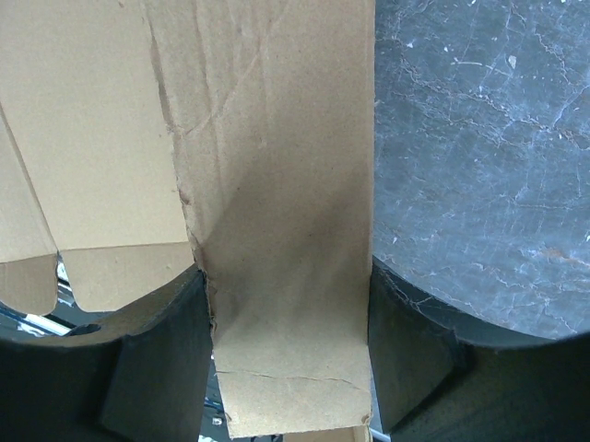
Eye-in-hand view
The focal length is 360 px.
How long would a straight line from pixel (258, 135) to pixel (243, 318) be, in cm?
6.2cm.
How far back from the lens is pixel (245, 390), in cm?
13.6cm.
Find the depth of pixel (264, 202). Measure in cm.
10.9cm.
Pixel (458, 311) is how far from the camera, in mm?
89mm.
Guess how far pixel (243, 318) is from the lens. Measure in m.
0.124m.
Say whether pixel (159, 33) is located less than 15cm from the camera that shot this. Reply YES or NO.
YES.
